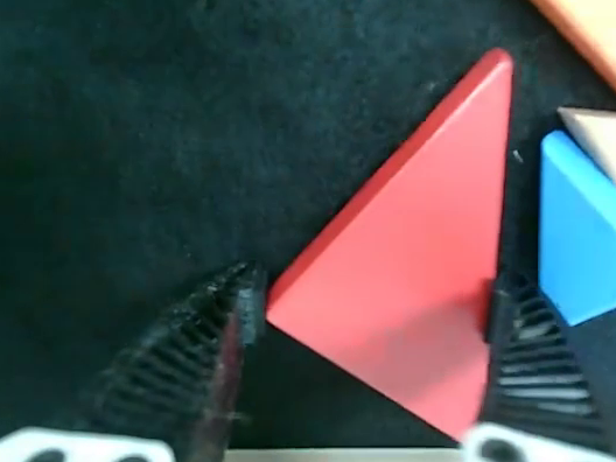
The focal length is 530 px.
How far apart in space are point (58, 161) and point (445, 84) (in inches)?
3.22

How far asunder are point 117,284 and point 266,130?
5.0 centimetres

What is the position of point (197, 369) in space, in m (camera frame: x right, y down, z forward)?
(-0.020, 0.025, 0.096)

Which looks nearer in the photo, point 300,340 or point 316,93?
point 316,93

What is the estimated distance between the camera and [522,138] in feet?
0.380

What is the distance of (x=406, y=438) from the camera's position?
0.488ft

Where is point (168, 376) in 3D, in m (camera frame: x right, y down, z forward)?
(-0.024, 0.025, 0.094)

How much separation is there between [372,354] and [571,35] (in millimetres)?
83

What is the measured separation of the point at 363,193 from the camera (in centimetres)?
11.7

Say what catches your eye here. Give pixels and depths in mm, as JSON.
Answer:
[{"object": "red triangle", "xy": [412, 266], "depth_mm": 122}, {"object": "bench", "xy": [81, 111], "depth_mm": 106}]

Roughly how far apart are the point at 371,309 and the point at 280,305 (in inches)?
0.85

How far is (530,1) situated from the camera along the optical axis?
0.104m

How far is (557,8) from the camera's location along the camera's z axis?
0.328 feet

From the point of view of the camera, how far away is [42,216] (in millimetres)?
115

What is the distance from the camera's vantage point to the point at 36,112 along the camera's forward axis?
10.5 cm

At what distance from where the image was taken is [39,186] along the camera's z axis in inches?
4.40

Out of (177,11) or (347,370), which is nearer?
(177,11)
